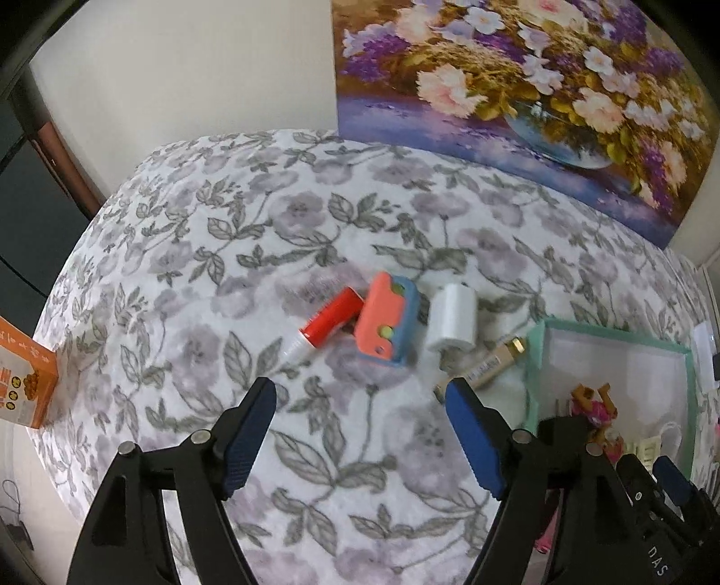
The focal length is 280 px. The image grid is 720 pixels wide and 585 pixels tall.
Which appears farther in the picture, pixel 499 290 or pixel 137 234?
pixel 137 234

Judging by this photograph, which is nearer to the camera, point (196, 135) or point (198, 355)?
point (198, 355)

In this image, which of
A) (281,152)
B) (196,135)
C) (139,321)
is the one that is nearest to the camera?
(139,321)

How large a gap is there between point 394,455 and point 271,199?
0.989 feet

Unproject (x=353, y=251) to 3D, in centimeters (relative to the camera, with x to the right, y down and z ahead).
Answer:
(-0.5, -5.6, 26.2)

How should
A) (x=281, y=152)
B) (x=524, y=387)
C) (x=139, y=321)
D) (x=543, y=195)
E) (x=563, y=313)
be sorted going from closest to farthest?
(x=524, y=387)
(x=563, y=313)
(x=139, y=321)
(x=543, y=195)
(x=281, y=152)

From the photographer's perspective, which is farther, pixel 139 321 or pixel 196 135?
pixel 196 135

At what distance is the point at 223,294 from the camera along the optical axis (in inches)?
9.87

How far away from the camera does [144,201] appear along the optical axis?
0.349 m

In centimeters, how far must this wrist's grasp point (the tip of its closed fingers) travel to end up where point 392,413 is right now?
8.2

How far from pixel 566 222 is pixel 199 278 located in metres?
0.445

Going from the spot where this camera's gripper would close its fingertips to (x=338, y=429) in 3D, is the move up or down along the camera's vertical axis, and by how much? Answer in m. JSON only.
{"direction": "down", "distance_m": 0.055}

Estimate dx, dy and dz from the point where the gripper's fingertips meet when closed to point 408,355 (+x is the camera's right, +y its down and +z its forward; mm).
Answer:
(40, 2, 84)

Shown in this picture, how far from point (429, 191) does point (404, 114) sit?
0.126 metres

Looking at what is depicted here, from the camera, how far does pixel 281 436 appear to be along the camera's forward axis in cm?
19.2

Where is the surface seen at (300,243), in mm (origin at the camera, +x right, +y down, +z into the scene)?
(-59, -67, 271)

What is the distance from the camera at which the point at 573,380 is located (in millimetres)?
187

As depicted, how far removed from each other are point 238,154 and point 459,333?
420mm

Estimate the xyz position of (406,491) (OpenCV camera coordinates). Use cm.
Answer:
(3.5, 13.3, 16.9)

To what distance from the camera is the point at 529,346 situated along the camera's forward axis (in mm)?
199

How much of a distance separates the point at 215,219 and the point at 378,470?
324 mm

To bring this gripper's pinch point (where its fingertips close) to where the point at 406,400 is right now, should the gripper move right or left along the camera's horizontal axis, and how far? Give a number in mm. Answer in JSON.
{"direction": "right", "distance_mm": 36}

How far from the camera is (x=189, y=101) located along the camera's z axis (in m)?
0.364

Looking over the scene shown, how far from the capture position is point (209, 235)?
0.948 feet

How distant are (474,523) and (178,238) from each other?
43.3 cm

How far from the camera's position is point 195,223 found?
0.302m

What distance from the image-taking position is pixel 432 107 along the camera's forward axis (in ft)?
0.916
